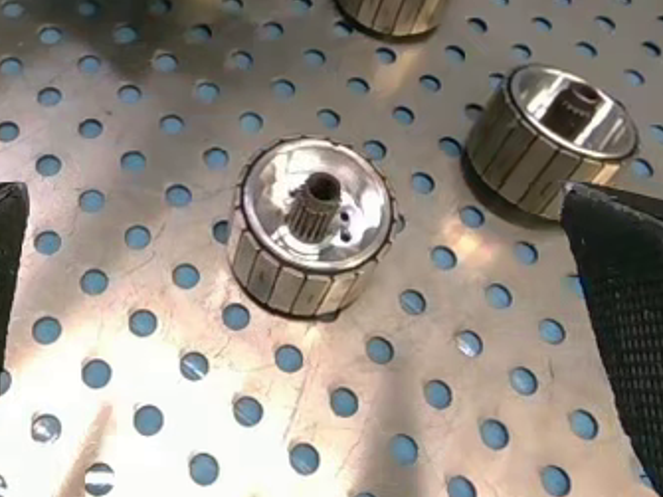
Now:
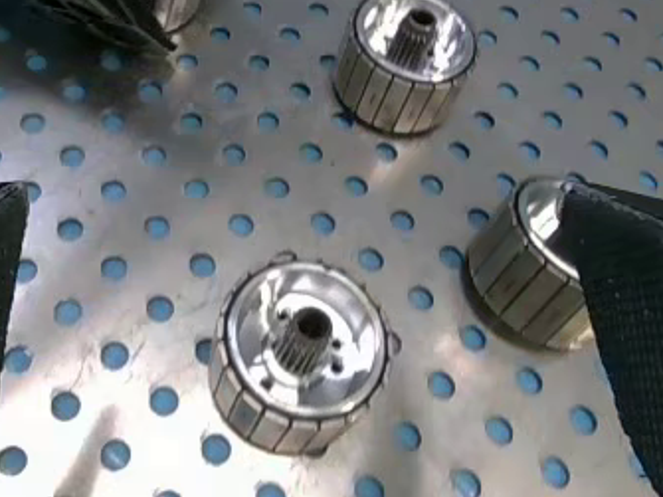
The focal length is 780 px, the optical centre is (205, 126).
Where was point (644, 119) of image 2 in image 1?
[630, 23]
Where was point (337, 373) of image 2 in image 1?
[346, 241]
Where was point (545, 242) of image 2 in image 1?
[538, 120]
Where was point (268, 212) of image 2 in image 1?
[276, 110]
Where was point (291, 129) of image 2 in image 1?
[295, 37]
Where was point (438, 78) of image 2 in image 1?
out of view
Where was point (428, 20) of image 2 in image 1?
out of view
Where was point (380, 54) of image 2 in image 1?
out of view
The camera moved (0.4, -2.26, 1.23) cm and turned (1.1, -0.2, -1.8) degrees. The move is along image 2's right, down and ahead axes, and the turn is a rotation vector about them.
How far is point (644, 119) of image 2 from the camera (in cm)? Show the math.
In image 1: (630, 23)
Lens distortion: small
Without the rotation = (630, 23) rotated by (-1.1, 0.2, 1.8) degrees = (635, 51)
Parallax in y = 51 - 119 = -68 px
Pixels from centre = 51 - 126 = -75 px
Depth = (focal length * move down - pixels from centre * move ahead) / parallax = (780 * (-2.26) - (-75) * 1.23) / (-68) = (-1762.8 - (-92.25)) / (-68) = -1670.55 / (-68) = 24.6 cm
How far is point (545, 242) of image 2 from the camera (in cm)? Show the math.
In image 1: (538, 120)
Lens distortion: small
Without the rotation = (538, 120) rotated by (-1.1, 0.2, 1.8) degrees = (541, 145)
Parallax in y = 145 - 242 = -97 px
Pixels from centre = 145 - 126 = 19 px
Depth = (focal length * move down - pixels from centre * move ahead) / parallax = (780 * (-2.26) - 19 * 1.23) / (-97) = (-1762.8 - 23.37) / (-97) = -1786.17 / (-97) = 18.4 cm
